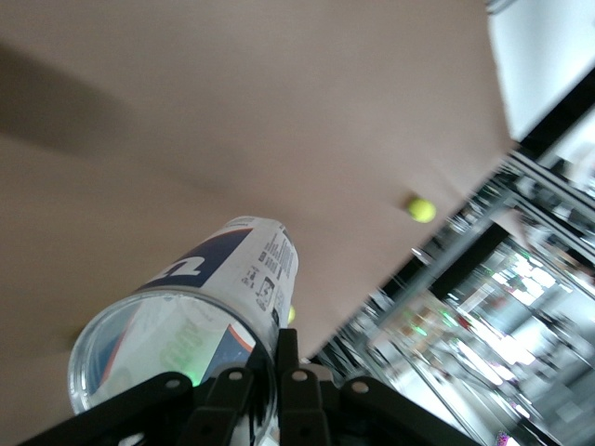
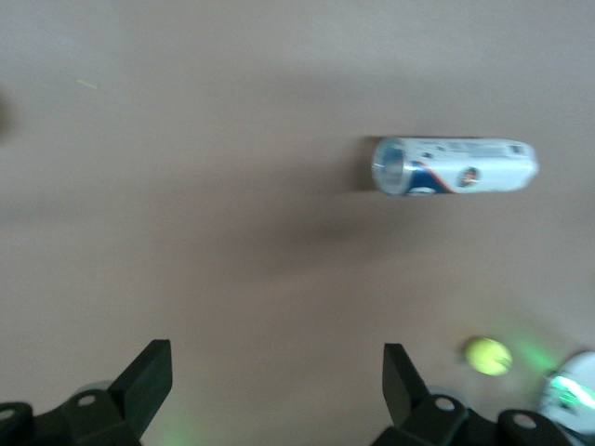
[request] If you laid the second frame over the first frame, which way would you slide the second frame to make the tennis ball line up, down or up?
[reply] up
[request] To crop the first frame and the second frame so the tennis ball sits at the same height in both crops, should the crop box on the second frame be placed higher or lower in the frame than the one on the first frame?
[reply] lower
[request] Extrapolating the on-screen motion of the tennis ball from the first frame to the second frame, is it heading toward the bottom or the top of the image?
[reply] the bottom
